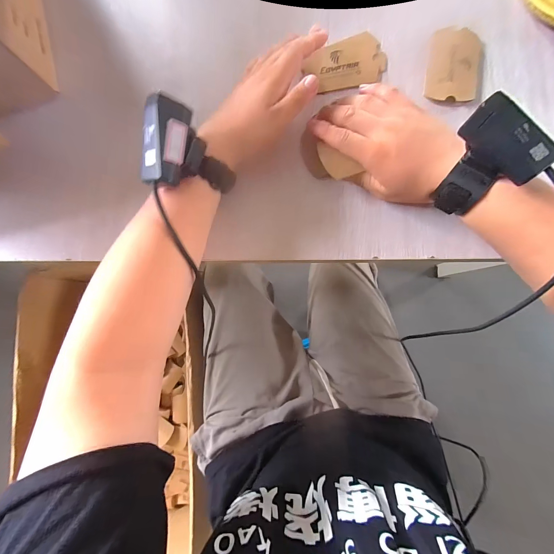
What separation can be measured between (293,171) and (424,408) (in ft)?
1.45

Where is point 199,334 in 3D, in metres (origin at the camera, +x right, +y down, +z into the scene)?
(-0.161, 0.120, 0.556)

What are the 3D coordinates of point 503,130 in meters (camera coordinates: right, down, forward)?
(0.180, -0.116, 0.212)

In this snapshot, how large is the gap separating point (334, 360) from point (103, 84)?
0.54m

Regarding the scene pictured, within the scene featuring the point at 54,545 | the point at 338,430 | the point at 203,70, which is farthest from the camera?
the point at 338,430

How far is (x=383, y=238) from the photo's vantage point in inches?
12.15

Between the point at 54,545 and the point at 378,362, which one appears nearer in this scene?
the point at 54,545

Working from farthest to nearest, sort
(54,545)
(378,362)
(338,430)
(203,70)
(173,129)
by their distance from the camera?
(378,362), (338,430), (203,70), (173,129), (54,545)

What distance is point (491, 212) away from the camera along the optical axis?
25.0 cm

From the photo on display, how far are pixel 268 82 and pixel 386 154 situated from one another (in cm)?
13.7

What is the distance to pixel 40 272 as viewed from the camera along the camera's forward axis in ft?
1.88

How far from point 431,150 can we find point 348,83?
5.76 inches

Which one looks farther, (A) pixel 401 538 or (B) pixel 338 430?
(B) pixel 338 430

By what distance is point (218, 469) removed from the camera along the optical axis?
44.3 centimetres

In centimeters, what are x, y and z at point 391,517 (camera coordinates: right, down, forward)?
(11.0, 23.3, 25.8)

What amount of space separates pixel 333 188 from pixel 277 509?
0.36 m

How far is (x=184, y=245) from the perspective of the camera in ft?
0.84

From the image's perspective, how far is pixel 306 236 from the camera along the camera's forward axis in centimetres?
31.1

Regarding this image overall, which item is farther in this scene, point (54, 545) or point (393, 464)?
point (393, 464)

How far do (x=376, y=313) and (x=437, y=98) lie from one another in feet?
1.13

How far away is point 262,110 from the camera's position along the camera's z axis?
264mm

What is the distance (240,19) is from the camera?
0.36m

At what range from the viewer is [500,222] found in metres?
0.25
